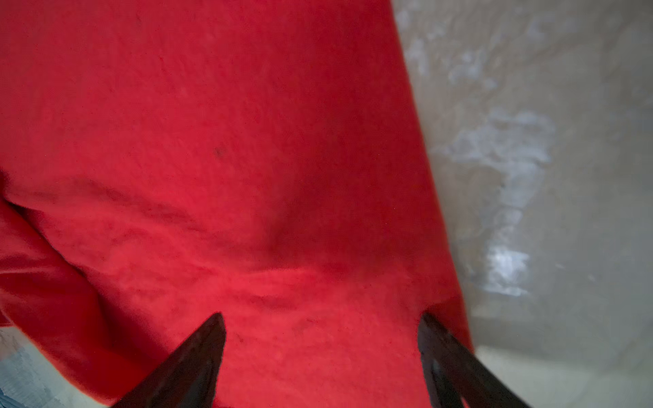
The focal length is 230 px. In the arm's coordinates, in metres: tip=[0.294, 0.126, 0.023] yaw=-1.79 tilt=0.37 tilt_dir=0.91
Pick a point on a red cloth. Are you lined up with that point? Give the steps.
Red cloth: at (247, 159)
Where the gripper would land: (329, 310)
Offset right in the picture ≈ -0.035 m
Offset up in the picture ≈ 0.063 m
Picture right, in the arm's axes = (cos(yaw), sin(yaw)) = (cos(-1.79), sin(-1.79)) = (-0.217, -0.976)
Picture up, in the arm's axes = (-sin(yaw), cos(yaw)) = (0.976, -0.217)
Move = offset right * picture right + offset up * picture up = -0.035 * (-0.217, -0.976) + 0.063 * (0.976, -0.217) = (0.069, 0.020) m
Target = tip + move = (0.294, 0.126) + (0.069, 0.020) = (0.363, 0.146) m
Length of the move = sqrt(0.069^2 + 0.020^2) = 0.072 m
Lined up (within 0.02 m)? 0.072 >= 0.02, so no
